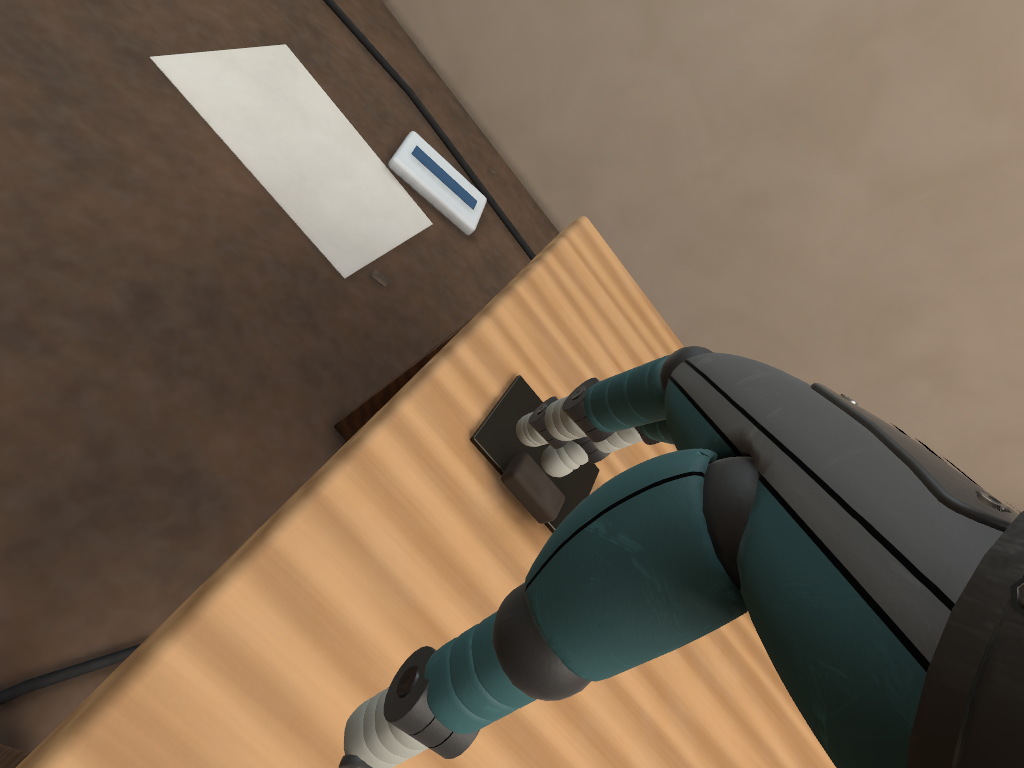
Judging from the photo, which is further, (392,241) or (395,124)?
(395,124)

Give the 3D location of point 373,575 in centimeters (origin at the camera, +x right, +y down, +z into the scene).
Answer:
(-9.6, 13.3, 37.9)

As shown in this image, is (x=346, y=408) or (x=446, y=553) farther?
(x=346, y=408)

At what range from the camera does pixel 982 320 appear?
1.98 m

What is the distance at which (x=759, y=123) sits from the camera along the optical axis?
192.9 centimetres

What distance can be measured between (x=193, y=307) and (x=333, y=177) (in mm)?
648

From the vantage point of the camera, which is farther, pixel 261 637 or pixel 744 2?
pixel 744 2

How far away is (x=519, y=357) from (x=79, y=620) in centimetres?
83.5

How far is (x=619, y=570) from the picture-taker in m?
0.08

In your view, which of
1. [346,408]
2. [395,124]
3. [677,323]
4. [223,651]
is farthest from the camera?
[677,323]

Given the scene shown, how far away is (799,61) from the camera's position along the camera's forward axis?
1.79 metres

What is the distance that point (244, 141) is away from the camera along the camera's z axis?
1447 mm

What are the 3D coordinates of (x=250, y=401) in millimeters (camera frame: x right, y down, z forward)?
(-565, 38, 1179)

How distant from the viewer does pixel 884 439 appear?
6.9 centimetres

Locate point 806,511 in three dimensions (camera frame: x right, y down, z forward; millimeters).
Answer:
(34, 15, 62)

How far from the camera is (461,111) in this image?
2.29 m

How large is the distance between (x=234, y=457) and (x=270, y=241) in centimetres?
57.9

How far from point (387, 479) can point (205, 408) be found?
0.87 m

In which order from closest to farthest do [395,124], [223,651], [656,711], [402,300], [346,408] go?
1. [223,651]
2. [656,711]
3. [346,408]
4. [402,300]
5. [395,124]

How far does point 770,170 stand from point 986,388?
46.89 inches

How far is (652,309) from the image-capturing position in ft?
2.88

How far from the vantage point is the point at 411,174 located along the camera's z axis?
181.4 centimetres

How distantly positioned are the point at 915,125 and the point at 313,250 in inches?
75.66
